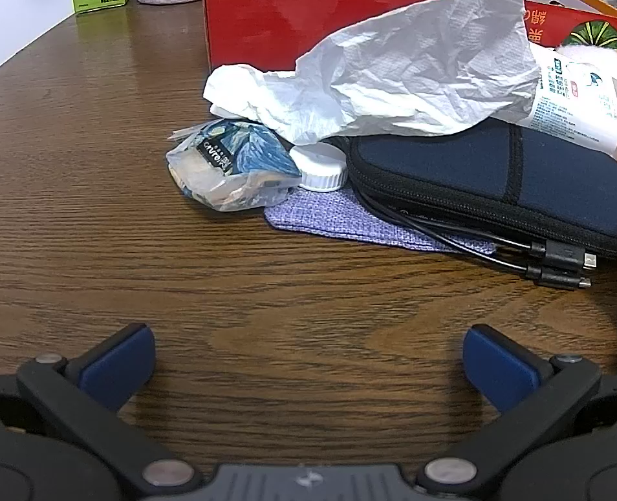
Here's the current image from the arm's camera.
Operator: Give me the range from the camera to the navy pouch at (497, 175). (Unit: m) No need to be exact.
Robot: Looks like 0.18 m.
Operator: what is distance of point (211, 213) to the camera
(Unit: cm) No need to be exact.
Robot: 21 cm.
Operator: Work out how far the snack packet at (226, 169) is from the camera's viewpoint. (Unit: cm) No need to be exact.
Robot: Its depth is about 20 cm.
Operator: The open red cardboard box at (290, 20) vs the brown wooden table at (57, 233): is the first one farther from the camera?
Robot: Yes
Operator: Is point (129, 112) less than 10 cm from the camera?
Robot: No
